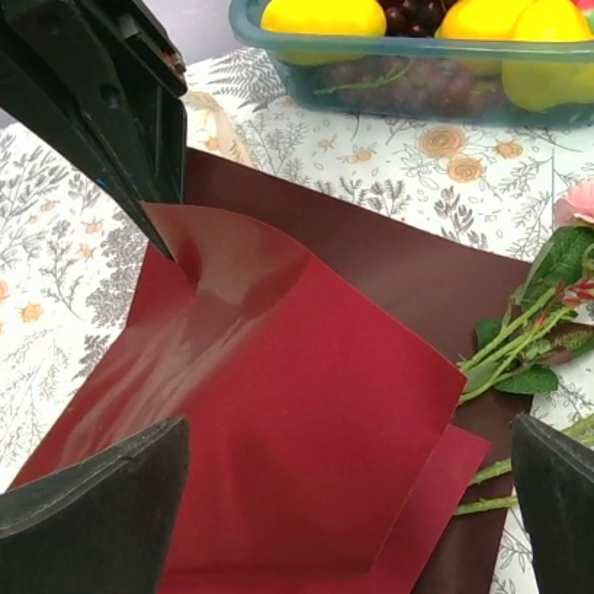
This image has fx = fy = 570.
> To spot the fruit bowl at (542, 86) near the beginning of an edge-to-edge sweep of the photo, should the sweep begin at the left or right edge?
right
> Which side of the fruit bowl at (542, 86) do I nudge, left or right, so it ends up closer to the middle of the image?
right
